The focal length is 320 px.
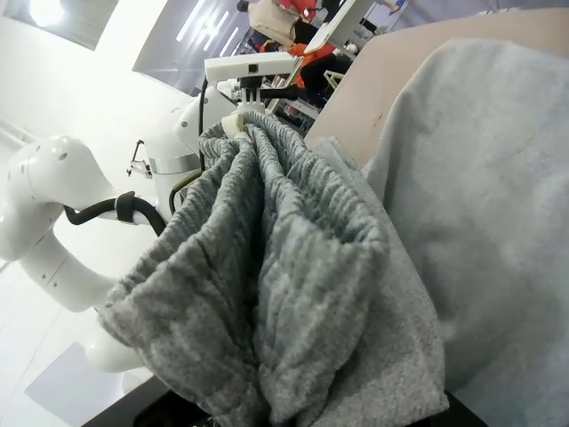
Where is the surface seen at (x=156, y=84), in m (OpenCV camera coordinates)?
(-1.569, -1.703, 3.463)

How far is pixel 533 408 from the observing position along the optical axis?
0.09 metres

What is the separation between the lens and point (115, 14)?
2974mm

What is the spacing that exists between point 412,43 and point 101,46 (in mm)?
4121

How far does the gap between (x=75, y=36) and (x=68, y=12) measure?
15.37 inches

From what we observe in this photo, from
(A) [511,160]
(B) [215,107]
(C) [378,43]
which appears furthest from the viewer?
(C) [378,43]

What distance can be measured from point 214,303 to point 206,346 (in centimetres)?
1.3

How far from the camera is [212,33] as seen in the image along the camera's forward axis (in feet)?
17.19

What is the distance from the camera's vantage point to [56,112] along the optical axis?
3226 mm

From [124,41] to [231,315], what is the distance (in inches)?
168.38

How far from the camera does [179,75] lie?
529.2 centimetres

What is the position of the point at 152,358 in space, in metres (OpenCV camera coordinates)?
(-0.036, 0.037, 0.078)

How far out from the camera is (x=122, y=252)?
328.8cm

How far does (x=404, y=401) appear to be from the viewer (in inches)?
2.94

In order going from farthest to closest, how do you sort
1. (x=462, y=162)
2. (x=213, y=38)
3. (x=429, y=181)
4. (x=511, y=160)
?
(x=213, y=38) → (x=429, y=181) → (x=462, y=162) → (x=511, y=160)

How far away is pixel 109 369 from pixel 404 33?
2.765 ft

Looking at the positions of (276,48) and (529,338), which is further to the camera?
(276,48)

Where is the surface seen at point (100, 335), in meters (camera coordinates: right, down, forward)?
(-0.385, 0.234, 0.571)

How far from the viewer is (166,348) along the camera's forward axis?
79 mm

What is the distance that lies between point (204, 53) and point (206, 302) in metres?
6.36

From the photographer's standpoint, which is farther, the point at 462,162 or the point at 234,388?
the point at 462,162

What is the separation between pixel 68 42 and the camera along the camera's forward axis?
2935 mm

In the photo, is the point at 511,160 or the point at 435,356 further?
the point at 511,160
